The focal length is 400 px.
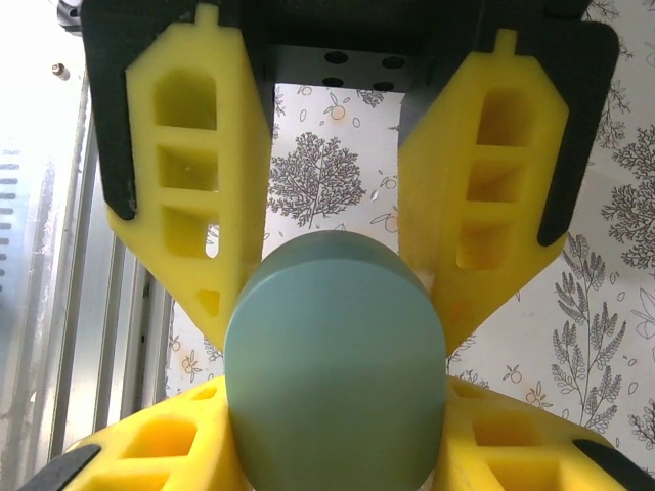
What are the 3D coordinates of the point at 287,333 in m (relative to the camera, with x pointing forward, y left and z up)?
(0.067, 0.007, -0.015)

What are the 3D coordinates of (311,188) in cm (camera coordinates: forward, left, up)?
(25.0, 1.2, 3.5)

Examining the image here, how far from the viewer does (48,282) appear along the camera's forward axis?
0.272m

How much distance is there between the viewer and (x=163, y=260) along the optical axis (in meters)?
0.076

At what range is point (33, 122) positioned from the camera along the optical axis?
29.0 cm

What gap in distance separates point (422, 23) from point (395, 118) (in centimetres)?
16.9

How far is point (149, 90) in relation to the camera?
0.067 m

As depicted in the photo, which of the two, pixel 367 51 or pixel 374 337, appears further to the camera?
pixel 367 51

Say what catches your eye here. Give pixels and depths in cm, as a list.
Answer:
- teal charging case (336, 368): 6.8 cm

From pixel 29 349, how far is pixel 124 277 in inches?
3.35

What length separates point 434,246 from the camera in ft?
0.259

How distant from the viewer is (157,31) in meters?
0.064

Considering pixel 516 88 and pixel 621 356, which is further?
pixel 621 356

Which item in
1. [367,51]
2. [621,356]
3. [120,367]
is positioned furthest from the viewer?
[120,367]

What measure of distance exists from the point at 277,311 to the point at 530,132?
55mm

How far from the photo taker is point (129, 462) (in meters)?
0.058

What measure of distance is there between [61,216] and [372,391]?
28.8 centimetres

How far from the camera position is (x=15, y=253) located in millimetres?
278
